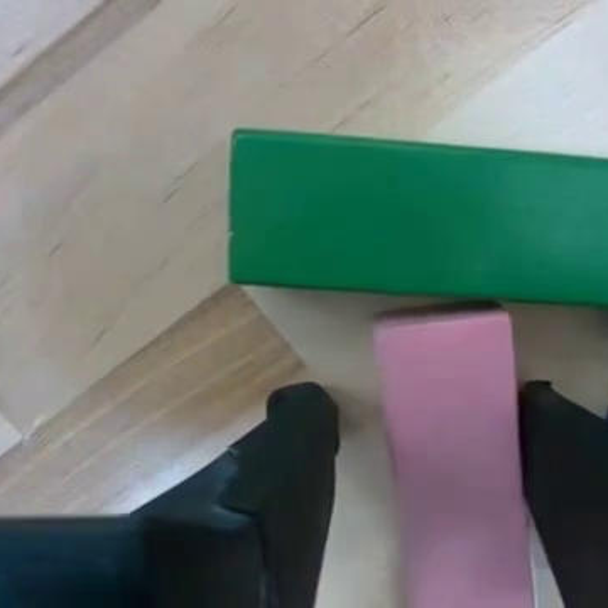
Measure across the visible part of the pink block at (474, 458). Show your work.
Actual span ~ 2.3 cm
Edge pixels: (392, 465), (520, 455)
Span in the image = sqrt((520 - 392)**2 + (465 - 455)**2) = 128 px
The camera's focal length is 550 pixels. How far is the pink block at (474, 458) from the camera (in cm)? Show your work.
Distance = focal length * actual span / span in the image = 550 * 2.3 / 128 = 9.9 cm
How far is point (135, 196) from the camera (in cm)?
9.7
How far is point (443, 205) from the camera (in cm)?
8.7
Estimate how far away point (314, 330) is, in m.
0.104
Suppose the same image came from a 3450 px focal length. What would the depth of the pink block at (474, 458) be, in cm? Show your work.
Distance = focal length * actual span / span in the image = 3450 * 2.3 / 128 = 62.0 cm
